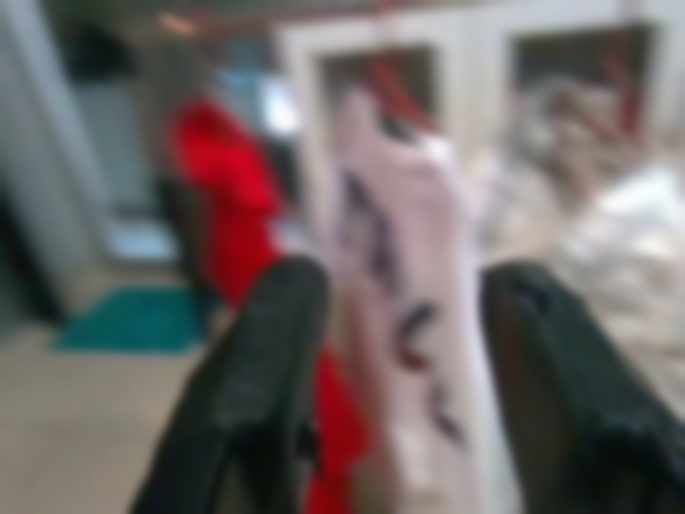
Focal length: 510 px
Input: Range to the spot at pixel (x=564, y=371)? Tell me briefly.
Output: Depth: 65 mm.
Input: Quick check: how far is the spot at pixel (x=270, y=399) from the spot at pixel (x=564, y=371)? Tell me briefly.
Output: Looks like 38 mm.
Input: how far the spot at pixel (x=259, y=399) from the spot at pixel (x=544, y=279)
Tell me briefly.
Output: Around 49 mm, point to point.
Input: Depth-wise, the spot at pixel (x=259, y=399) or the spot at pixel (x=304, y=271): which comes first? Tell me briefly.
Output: The spot at pixel (x=259, y=399) sits closer.
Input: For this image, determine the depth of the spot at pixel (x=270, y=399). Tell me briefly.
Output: It's 61 mm away.
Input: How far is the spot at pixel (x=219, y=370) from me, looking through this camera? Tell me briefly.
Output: It's 66 mm away.
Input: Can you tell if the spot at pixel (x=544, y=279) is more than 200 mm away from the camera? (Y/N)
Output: N.
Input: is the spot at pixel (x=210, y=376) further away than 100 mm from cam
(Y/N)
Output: N.
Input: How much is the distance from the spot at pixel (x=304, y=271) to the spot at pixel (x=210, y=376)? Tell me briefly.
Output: Best guess: 27 mm.
